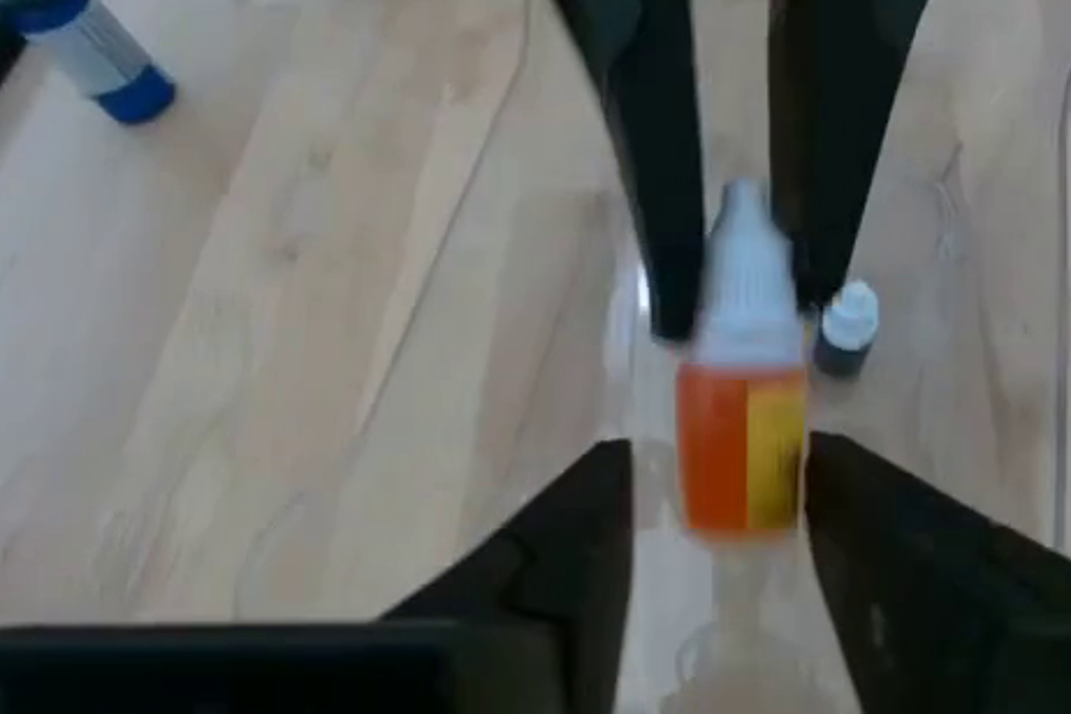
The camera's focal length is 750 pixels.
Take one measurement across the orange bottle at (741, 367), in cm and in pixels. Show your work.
Actual size ≈ 4.4 cm
Endpoints: (741, 181), (741, 534)
Size in the image = 534 − 181 = 353 px
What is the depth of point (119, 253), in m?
0.33
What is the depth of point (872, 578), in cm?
8.1
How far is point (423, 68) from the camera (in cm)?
35.6
